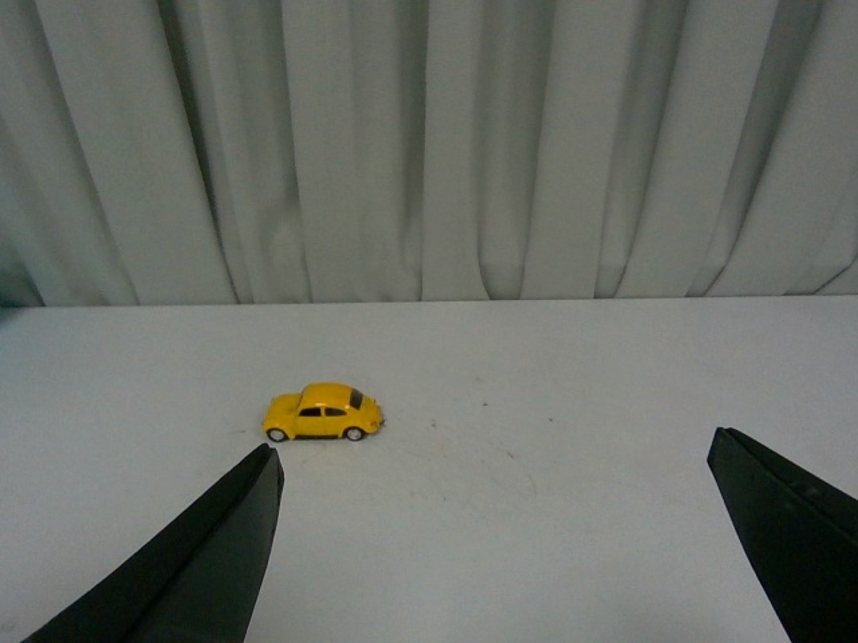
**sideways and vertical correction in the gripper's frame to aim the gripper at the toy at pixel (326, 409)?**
94 millimetres left, 208 millimetres down

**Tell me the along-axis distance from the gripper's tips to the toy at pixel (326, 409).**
about 270 millimetres

